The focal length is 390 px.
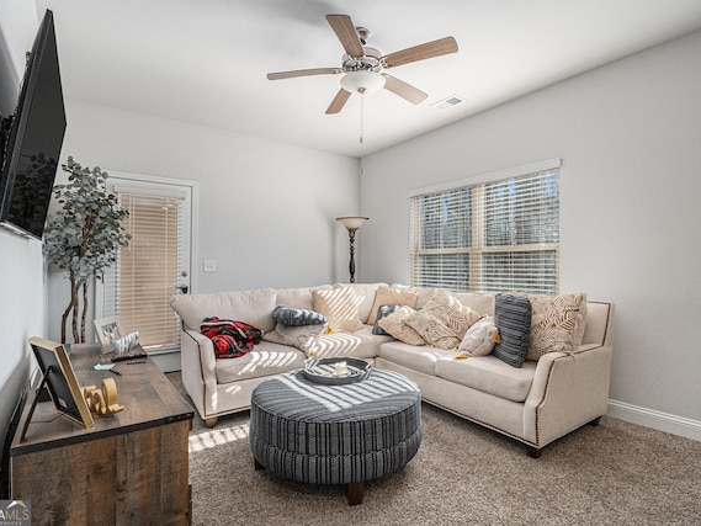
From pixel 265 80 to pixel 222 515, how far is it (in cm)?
311

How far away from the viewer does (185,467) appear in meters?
1.27

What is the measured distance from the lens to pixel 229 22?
2.50 m

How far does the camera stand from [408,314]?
3.73 m

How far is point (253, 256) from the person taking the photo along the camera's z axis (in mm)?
4705

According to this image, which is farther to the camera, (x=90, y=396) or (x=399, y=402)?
(x=399, y=402)

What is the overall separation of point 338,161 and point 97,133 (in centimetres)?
284

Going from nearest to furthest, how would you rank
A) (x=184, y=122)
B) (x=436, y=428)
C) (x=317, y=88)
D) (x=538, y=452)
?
1. (x=538, y=452)
2. (x=436, y=428)
3. (x=317, y=88)
4. (x=184, y=122)

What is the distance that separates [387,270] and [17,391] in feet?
13.0

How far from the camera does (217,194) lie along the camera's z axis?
175 inches

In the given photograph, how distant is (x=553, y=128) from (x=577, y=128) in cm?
20

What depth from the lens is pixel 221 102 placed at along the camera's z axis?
12.2ft

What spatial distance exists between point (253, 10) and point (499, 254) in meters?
2.96

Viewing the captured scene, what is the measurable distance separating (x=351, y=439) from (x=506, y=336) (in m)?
1.50

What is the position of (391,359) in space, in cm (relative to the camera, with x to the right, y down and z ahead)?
(37, 87, 349)

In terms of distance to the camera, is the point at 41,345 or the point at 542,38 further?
the point at 542,38

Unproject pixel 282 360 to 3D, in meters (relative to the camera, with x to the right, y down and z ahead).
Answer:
(-0.54, 0.78, 3.11)

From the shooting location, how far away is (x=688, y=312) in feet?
8.70

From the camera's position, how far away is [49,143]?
148 centimetres

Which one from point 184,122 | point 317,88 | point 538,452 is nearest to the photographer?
point 538,452

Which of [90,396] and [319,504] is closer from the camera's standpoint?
[90,396]

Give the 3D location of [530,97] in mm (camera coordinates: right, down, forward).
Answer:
(1641, -1506, 3553)

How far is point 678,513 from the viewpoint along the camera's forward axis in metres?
1.83
